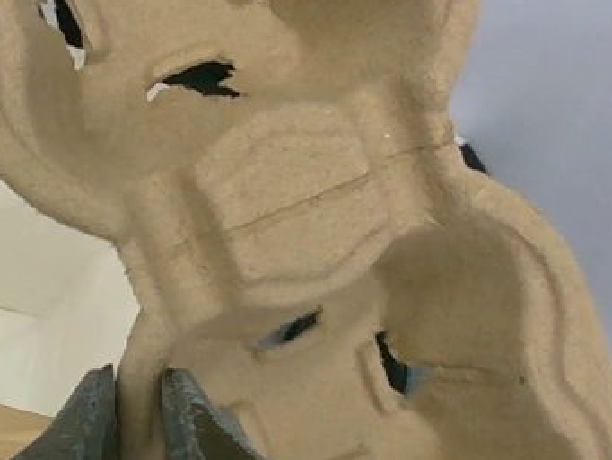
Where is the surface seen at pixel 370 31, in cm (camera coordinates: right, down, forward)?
(1.1, -3.9, 16.2)

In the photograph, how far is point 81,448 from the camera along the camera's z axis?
0.096 m

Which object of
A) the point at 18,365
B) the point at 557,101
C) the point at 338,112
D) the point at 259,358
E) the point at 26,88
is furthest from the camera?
the point at 557,101

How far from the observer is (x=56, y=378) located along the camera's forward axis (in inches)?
18.11

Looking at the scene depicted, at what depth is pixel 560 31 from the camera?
2.108 ft

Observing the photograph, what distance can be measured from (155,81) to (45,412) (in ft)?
1.154

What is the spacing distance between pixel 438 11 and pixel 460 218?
3.9 cm

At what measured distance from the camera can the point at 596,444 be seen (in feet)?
0.578

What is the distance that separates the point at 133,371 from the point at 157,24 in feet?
0.241

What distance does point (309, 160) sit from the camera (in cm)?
14.4

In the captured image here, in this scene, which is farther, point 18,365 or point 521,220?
point 18,365

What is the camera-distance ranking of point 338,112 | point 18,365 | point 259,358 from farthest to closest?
point 18,365, point 259,358, point 338,112

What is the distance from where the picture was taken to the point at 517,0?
25.50 inches

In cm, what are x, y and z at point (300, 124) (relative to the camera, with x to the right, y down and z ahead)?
(-0.2, -1.9, 14.4)

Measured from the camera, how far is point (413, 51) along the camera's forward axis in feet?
0.508

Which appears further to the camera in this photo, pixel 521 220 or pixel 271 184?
pixel 521 220

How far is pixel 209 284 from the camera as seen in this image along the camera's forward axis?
13.8 centimetres

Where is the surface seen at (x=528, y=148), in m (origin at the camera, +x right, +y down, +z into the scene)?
(0.179, -0.066, 0.707)

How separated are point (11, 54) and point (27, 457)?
0.067 metres

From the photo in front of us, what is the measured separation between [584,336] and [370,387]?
1.83 inches

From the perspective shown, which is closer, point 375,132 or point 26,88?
point 26,88

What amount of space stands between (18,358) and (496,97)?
44.7 centimetres

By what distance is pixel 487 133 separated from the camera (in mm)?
720
